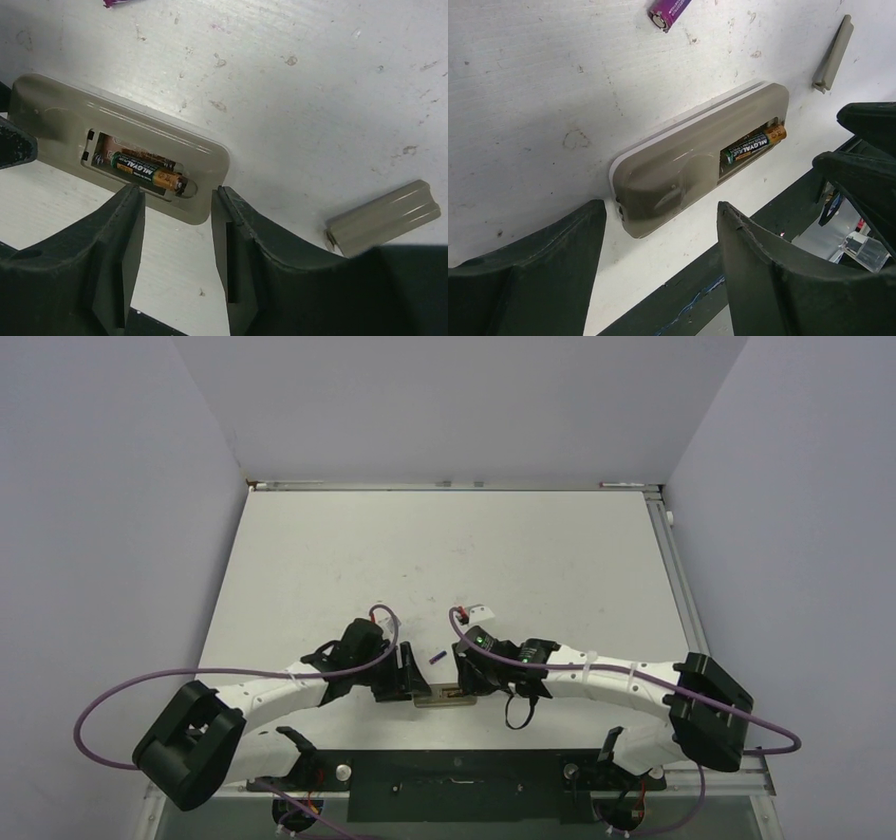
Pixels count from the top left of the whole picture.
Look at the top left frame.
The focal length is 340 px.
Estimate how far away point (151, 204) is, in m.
0.194
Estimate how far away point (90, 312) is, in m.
0.067
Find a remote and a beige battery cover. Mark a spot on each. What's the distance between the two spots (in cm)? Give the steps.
Remote: at (51, 114), depth ≈ 18.9 cm
Beige battery cover: at (385, 216), depth ≈ 18.2 cm
Gap in the image plane ≈ 19.2 cm
Depth gap = 18.9 - 18.2 = 0.7 cm
Straight-line distance = √(gap in the image plane² + depth gap²) = √(19.2² + 0.7²) = 19.2 cm
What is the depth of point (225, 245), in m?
0.111
